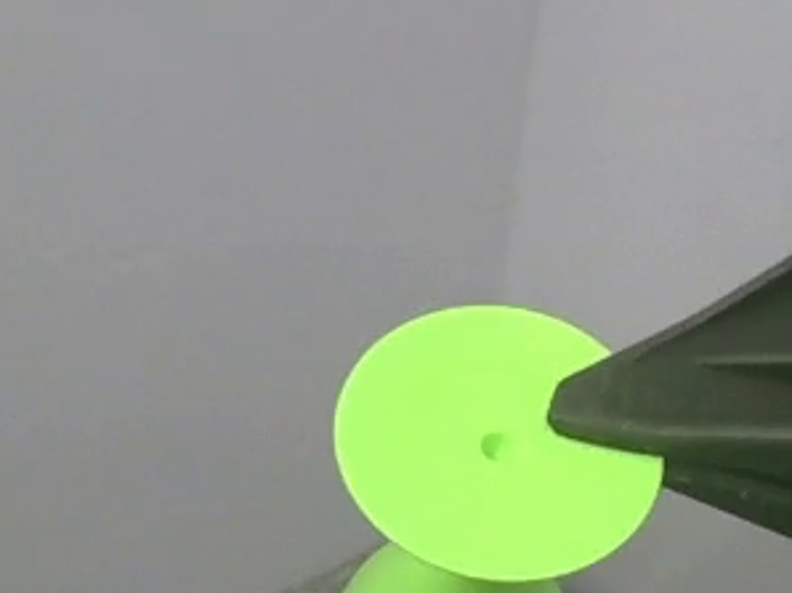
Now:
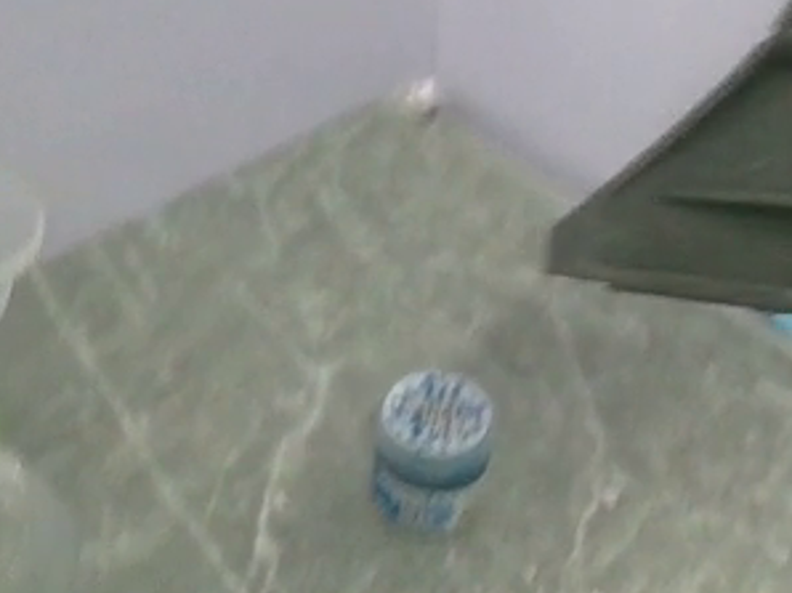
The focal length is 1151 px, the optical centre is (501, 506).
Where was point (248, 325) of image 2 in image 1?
out of view
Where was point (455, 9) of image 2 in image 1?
hidden
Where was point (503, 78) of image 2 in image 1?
hidden
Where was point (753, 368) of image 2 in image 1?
out of view
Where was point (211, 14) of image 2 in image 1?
[270, 463]
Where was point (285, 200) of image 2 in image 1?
out of view
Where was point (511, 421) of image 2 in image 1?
out of view
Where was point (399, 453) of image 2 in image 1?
out of view
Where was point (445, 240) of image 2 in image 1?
out of view
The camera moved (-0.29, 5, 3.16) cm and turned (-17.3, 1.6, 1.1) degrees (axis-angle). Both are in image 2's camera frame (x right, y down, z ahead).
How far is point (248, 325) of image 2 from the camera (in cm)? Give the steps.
Same point in image 1: out of view, so can't triangulate
Estimated depth ≈ 74.5 cm
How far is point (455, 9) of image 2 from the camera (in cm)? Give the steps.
Same point in image 1: hidden, so can't triangulate
Estimated depth ≈ 90.4 cm
